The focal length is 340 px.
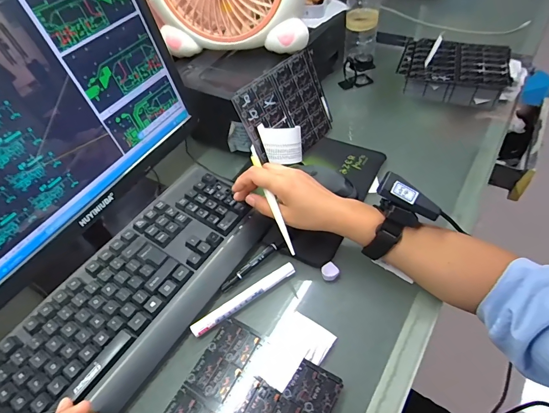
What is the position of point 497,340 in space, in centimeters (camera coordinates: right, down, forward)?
(24.2, 14.5, 37.2)

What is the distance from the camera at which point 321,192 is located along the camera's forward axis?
412 millimetres

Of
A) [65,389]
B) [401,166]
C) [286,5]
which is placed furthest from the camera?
[401,166]

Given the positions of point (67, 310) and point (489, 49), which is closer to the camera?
point (67, 310)

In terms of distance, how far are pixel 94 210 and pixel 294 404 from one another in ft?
1.113

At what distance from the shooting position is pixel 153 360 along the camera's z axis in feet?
1.255

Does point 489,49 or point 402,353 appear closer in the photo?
point 402,353

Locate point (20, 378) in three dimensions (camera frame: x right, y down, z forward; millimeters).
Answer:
(-263, 177, 353)

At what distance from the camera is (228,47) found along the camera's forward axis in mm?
578

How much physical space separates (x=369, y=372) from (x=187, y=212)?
304mm

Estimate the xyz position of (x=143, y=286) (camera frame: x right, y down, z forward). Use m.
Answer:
(-0.160, 0.097, 0.417)

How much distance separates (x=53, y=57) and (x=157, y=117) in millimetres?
150

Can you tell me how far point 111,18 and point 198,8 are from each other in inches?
6.82

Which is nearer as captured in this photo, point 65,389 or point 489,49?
point 65,389

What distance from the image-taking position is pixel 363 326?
0.396 m

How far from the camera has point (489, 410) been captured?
0.543 metres

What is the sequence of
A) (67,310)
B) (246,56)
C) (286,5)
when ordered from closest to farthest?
(67,310), (286,5), (246,56)

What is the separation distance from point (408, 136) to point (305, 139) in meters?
0.273

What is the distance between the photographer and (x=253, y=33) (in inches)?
21.57

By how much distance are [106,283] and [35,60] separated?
10.19 inches

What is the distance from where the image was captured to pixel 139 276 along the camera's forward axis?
42.4 centimetres

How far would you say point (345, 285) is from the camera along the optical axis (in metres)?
0.429

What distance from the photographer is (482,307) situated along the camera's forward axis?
0.377 meters
